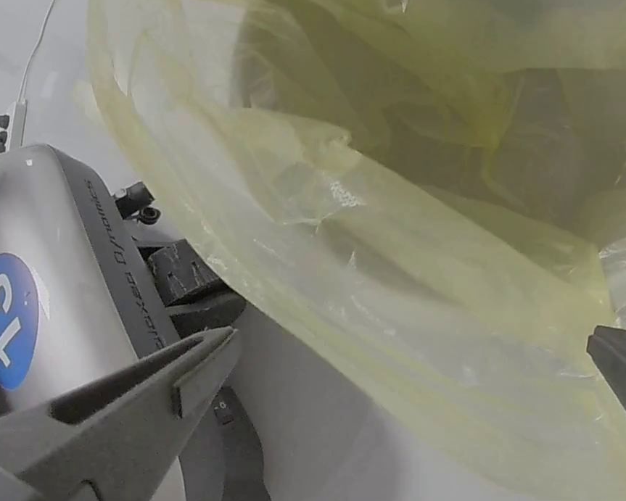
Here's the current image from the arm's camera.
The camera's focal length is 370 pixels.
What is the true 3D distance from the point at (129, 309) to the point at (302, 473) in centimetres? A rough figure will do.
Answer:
29 cm
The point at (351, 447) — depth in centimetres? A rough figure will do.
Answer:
40 cm
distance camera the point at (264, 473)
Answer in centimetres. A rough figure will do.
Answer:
46 cm
